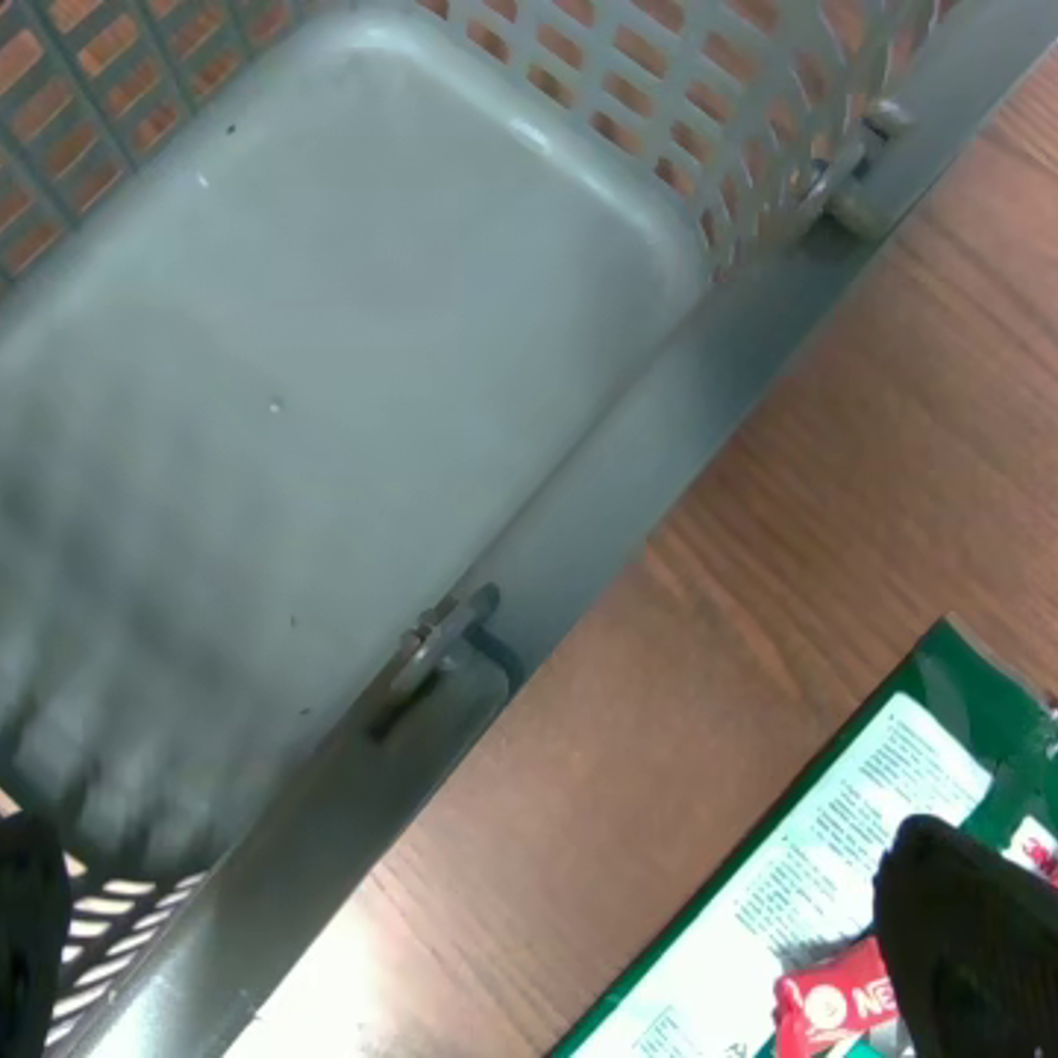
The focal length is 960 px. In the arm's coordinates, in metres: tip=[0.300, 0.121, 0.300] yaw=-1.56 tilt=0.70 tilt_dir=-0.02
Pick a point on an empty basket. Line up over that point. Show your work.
Empty basket: pixel (254, 383)
Spot straight below the gripper: (440, 793)
Gap right in the picture ≈ -0.085 m
Gap up in the picture ≈ 0.173 m
Picture right, in the arm's axes = (cos(yaw), sin(yaw)) = (cos(-1.56), sin(-1.56)) = (0.011, -1.000)
Picture up, in the arm's axes = (-sin(yaw), cos(yaw)) = (1.000, 0.011)
Move = gap right × picture right + gap up × picture up = -0.085 × (0.011, -1.000) + 0.173 × (1.000, 0.011) = (0.172, 0.087) m
New position = tip + move = (0.300, 0.121) + (0.172, 0.087) = (0.472, 0.208) m
Length of the move = √(0.172² + 0.087²) = 0.193 m
Lined up before the move (within 0.02 m)? 0.193 ≥ 0.02, so no
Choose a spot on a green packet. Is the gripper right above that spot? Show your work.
Green packet: pixel (836, 844)
Spot straight below the gripper: (440, 793)
Gap right in the picture ≈ 0.161 m
Gap up in the picture ≈ -0.018 m
Picture right, in the arm's axes = (cos(yaw), sin(yaw)) = (cos(-1.56), sin(-1.56)) = (0.011, -1.000)
Picture up, in the arm's axes = (-sin(yaw), cos(yaw)) = (1.000, 0.011)
Move = gap right × picture right + gap up × picture up = 0.161 × (0.011, -1.000) + (-0.018) × (1.000, 0.011) = (-0.016, -0.161) m
New position = tip + move = (0.300, 0.121) + (-0.016, -0.161) = (0.284, -0.040) m
Length of the move = √((-0.016)² + (-0.161)²) = 0.162 m
Lined up (within 0.02 m)? 0.162 ≥ 0.02, so no
